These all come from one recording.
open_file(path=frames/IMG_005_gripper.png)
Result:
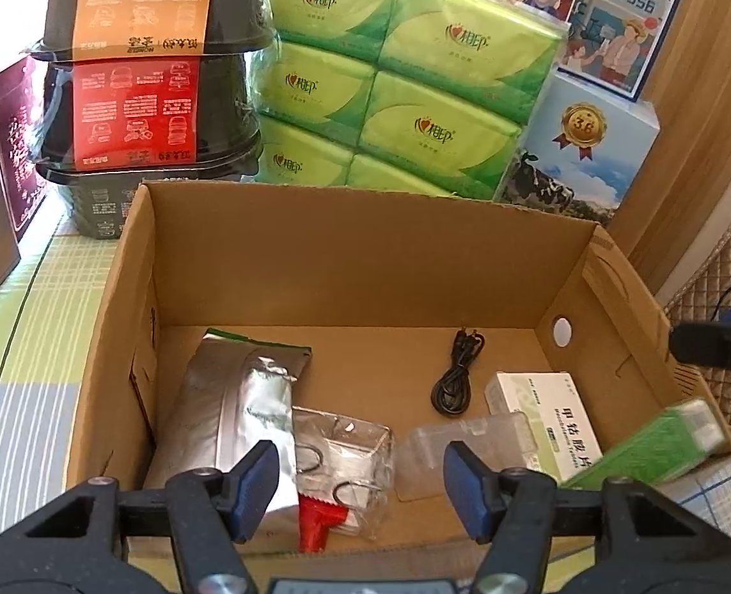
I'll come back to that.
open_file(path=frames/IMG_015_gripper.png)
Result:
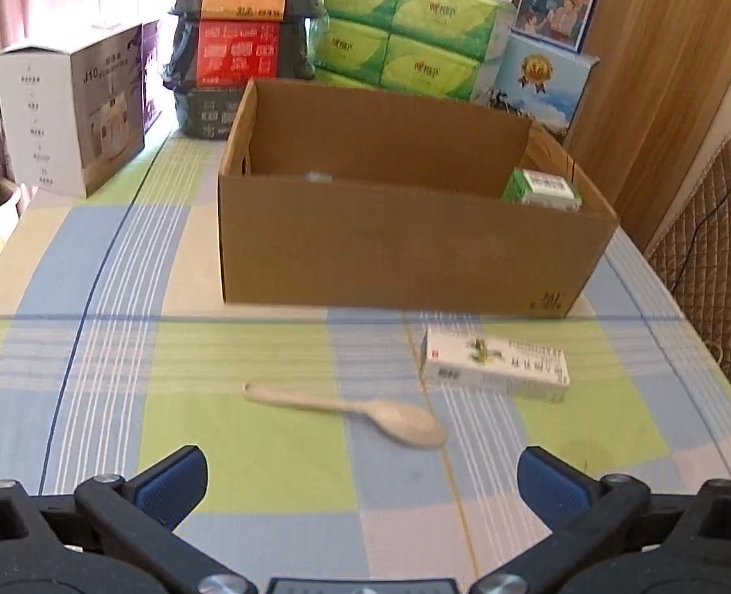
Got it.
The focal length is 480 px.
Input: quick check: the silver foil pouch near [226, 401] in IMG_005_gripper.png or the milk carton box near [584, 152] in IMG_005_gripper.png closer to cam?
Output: the silver foil pouch
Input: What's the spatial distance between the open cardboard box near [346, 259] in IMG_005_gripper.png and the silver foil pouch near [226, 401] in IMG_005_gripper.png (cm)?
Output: 13.3 cm
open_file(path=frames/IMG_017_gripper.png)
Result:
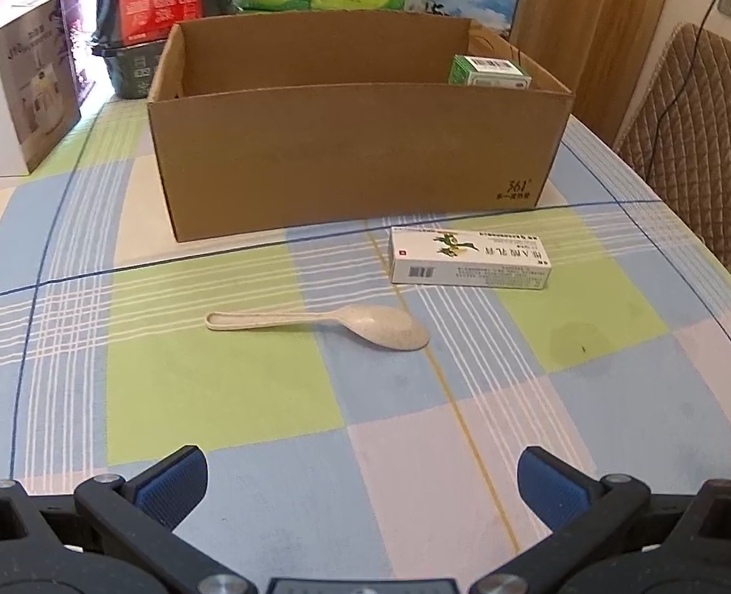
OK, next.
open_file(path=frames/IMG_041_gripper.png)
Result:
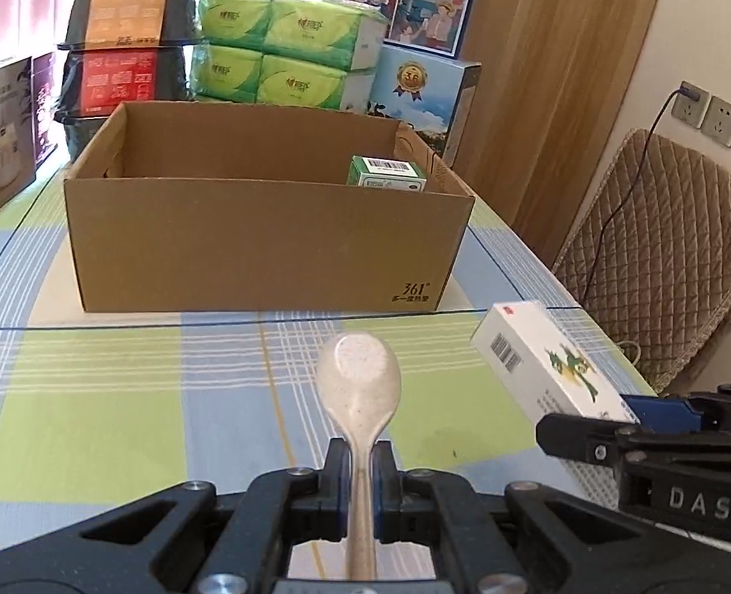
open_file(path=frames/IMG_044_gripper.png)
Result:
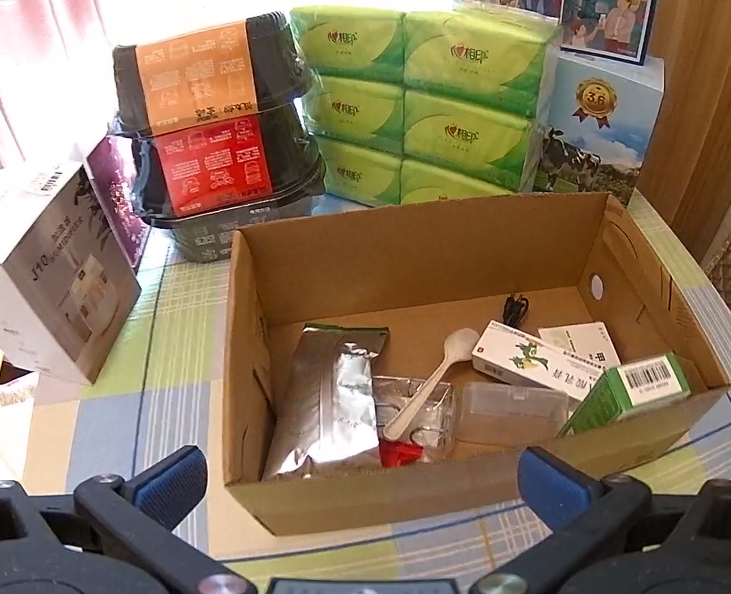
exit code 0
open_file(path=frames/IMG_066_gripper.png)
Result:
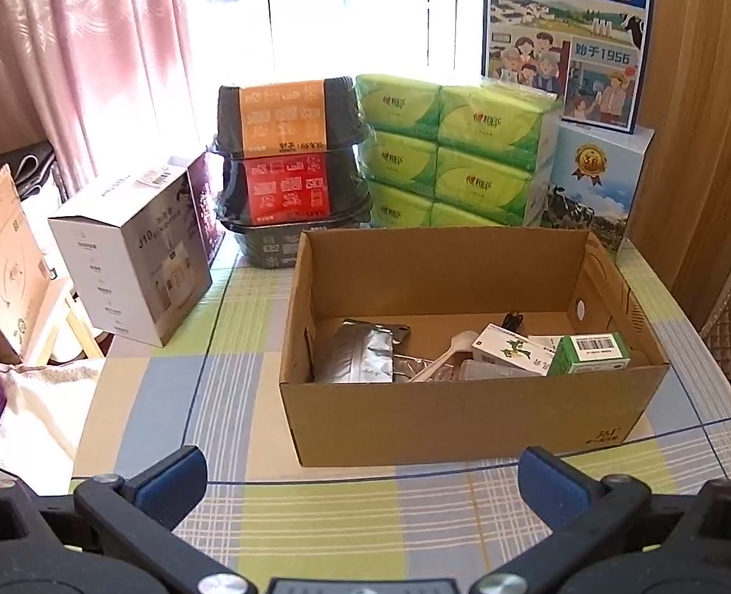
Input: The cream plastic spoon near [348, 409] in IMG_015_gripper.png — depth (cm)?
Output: 34.0 cm
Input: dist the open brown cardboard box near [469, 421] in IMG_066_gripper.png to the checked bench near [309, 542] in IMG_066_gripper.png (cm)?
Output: 17.7 cm
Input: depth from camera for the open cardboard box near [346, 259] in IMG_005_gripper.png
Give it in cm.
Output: 32.9 cm
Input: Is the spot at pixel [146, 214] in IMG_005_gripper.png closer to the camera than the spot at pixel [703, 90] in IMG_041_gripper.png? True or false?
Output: true
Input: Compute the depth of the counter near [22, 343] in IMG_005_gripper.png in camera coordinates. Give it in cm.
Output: 30.0 cm
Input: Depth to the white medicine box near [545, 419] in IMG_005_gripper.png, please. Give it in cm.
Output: 32.6 cm
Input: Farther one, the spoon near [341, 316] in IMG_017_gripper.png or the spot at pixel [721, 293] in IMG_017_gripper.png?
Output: the spot at pixel [721, 293] in IMG_017_gripper.png
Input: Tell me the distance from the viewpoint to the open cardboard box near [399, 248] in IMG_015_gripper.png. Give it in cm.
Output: 37.7 cm
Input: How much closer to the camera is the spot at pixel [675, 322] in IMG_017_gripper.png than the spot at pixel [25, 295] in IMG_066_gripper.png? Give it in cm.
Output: 69.7 cm
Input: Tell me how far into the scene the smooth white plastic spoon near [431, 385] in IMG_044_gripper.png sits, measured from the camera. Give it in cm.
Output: 37.8 cm
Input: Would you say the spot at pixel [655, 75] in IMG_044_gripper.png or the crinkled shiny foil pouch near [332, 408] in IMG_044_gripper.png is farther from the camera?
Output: the spot at pixel [655, 75] in IMG_044_gripper.png
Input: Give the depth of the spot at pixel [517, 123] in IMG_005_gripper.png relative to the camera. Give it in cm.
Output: 34.6 cm
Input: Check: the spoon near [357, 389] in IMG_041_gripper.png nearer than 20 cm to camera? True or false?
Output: true
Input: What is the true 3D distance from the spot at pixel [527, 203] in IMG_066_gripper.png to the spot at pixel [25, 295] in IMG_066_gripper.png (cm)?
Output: 123.5 cm
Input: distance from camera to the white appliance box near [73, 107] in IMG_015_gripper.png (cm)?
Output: 40.1 cm
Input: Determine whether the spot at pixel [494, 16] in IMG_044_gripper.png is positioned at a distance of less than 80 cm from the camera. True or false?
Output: true
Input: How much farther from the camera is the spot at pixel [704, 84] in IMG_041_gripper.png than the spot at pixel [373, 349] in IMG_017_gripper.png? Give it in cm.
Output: 41.5 cm
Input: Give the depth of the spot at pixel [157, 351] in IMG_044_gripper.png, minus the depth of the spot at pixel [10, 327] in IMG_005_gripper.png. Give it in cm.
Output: 14.7 cm
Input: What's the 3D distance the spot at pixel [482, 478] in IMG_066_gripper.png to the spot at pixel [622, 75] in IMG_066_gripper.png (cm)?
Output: 53.8 cm
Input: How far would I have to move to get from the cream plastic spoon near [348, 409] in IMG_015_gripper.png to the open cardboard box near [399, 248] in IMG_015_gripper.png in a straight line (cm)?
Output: 13.2 cm
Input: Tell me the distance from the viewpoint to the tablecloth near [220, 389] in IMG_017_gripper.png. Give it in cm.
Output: 28.7 cm
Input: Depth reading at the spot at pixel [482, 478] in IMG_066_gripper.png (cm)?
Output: 42.4 cm
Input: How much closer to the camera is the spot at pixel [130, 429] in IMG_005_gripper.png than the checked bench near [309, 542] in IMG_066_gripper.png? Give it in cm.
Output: 16.7 cm
